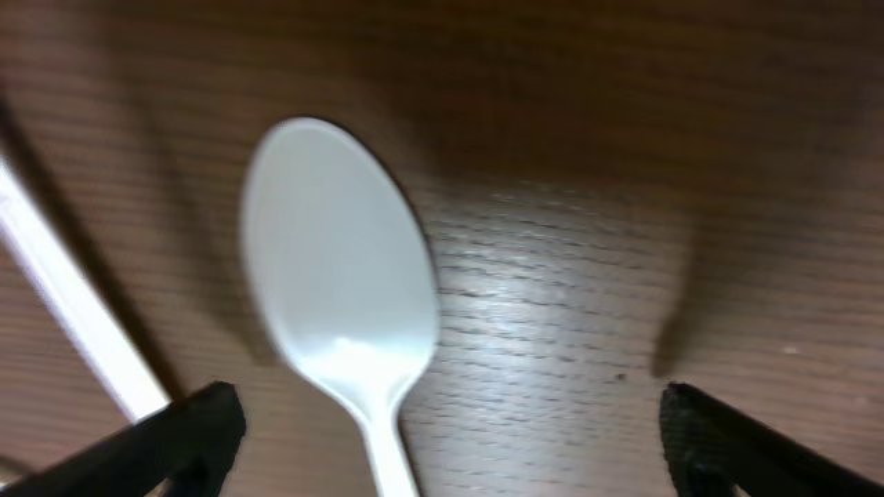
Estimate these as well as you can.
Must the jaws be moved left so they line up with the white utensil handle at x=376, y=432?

yes

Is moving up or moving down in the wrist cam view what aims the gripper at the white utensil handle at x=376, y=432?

down

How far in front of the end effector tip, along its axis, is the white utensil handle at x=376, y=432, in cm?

1.2

